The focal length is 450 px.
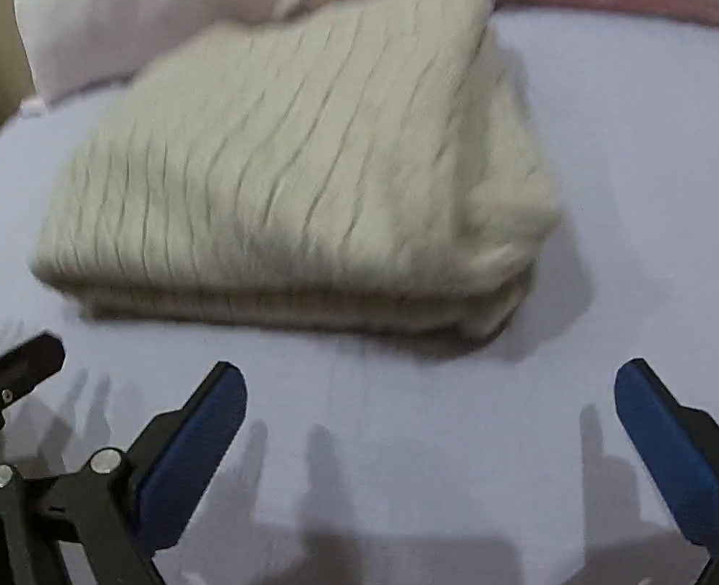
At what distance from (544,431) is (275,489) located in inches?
3.10

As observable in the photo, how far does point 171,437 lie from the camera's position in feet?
0.264

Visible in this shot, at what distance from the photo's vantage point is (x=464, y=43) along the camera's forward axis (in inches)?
5.24

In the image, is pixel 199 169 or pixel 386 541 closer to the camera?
pixel 386 541

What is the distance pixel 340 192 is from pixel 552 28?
0.222 meters

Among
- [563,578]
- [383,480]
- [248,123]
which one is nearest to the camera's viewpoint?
[563,578]

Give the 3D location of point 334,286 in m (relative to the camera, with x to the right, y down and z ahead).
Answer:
(-0.007, -0.002, 0.116)

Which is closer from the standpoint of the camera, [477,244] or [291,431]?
[477,244]

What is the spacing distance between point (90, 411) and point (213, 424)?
0.099 meters

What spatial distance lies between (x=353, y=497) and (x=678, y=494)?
3.24 inches

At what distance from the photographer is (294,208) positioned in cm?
11.5

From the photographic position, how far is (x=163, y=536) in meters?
0.067

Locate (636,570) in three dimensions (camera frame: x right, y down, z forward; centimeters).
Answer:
(6.5, 7.4, 8.1)

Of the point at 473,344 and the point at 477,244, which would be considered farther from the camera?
the point at 473,344

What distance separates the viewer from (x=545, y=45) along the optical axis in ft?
0.713

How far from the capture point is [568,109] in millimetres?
182

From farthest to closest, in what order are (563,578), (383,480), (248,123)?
(248,123), (383,480), (563,578)

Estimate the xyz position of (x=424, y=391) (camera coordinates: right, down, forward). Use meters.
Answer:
(0.019, 0.029, 0.128)

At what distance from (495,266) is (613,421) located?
0.058m

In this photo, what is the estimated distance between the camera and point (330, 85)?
14.1 centimetres

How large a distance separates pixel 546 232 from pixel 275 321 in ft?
0.304

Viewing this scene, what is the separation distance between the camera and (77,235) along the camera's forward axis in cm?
14.9

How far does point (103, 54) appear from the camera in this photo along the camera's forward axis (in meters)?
0.309
